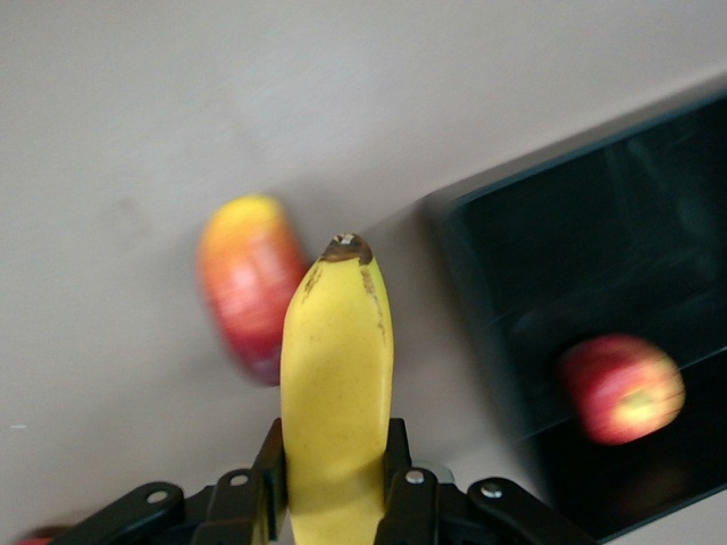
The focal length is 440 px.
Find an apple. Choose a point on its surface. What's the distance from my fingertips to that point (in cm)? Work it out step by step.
Where the fingertips would meet: pixel (339, 443), depth ≈ 16.4 cm
Apple: pixel (623, 387), depth ≈ 29.9 cm
Forward = object depth - fingertip depth = 29.9 - 16.4 = 13.5 cm
Right of the fingertips ≈ 18.5 cm
Down from the fingertips ≈ 1.3 cm
Total distance = √(forward² + right² + down²) = √(13.5² + 18.5² + 1.3²) = 22.9 cm
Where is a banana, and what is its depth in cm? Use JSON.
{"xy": [336, 375], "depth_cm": 13.7}
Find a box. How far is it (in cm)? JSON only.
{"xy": [533, 250], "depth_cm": 32.9}
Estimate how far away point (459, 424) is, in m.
0.358
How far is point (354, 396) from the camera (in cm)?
13.8
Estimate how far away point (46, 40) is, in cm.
25.6
